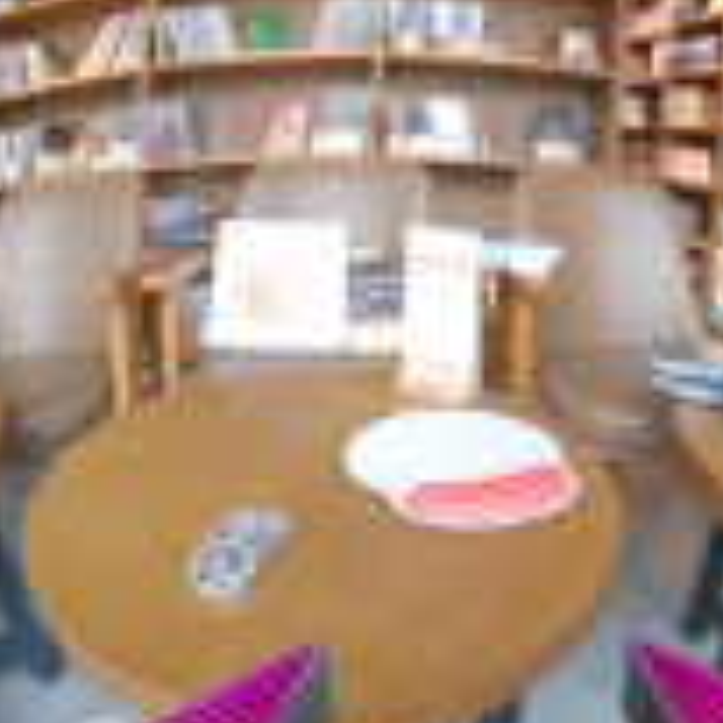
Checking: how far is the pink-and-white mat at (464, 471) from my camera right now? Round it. about 63 centimeters
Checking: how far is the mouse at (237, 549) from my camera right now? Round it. about 48 centimeters
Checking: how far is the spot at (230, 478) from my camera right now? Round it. about 62 centimeters
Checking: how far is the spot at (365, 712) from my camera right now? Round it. about 34 centimeters
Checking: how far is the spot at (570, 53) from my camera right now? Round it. about 206 centimeters
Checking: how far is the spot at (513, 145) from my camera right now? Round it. about 239 centimeters
